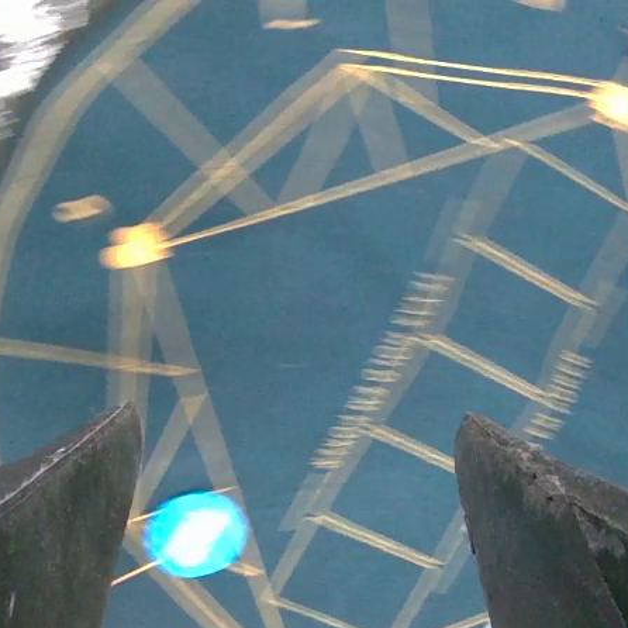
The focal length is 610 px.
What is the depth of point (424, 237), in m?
0.342
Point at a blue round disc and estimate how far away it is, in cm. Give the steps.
Pixel: (196, 534)
Edges: (145, 535), (247, 535)
Size in the image = 247 - 145 = 102 px
Real size ≈ 5.8 cm
Distance = focal length * real size / size in the image = 610 * 5.8 / 102 = 34.7 cm
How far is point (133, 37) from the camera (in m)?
0.307
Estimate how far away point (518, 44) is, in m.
0.333
